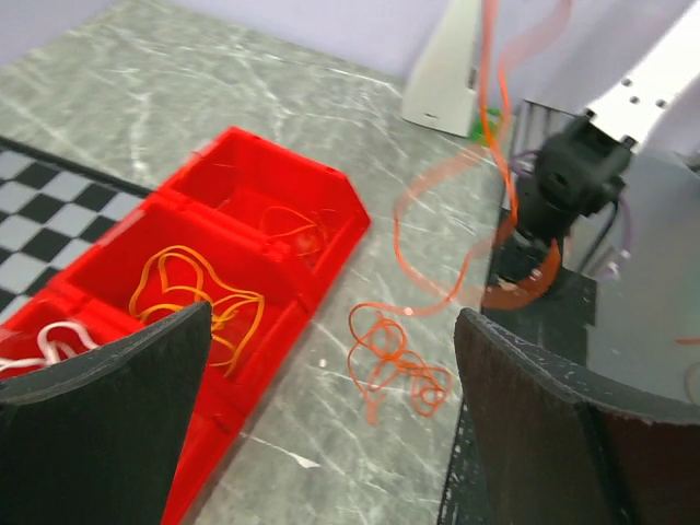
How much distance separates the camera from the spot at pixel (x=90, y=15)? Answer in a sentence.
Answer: The range from the camera to the spot at pixel (x=90, y=15) is 26.9 in.
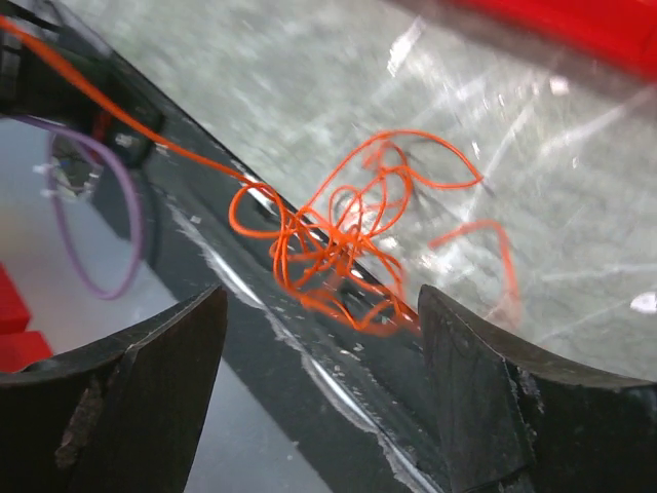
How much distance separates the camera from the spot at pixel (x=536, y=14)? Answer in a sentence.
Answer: The range from the camera to the spot at pixel (x=536, y=14) is 6.6 in.
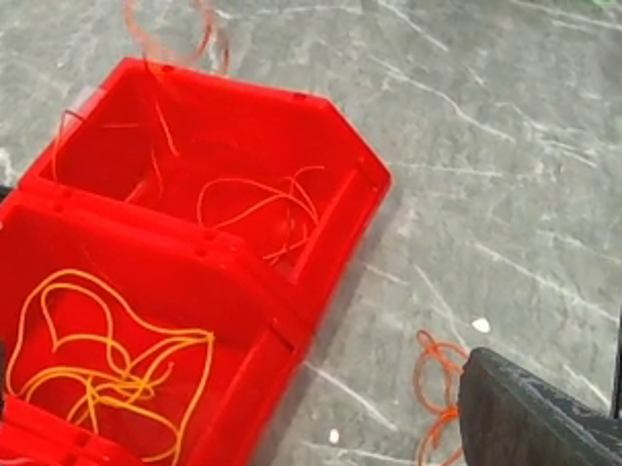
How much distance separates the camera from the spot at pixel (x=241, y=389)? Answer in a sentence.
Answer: The range from the camera to the spot at pixel (x=241, y=389) is 15.2 in.
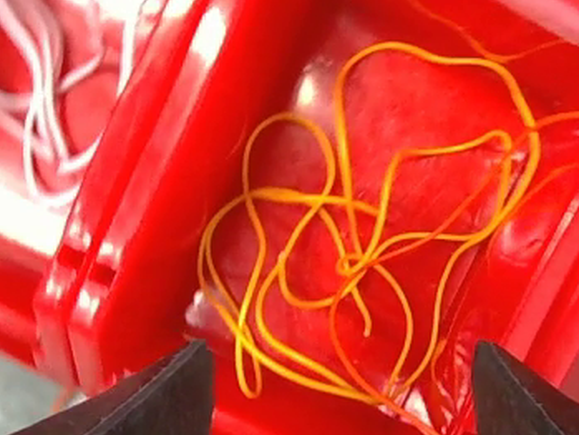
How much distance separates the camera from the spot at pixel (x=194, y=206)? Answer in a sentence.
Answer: The range from the camera to the spot at pixel (x=194, y=206) is 8.5 in.
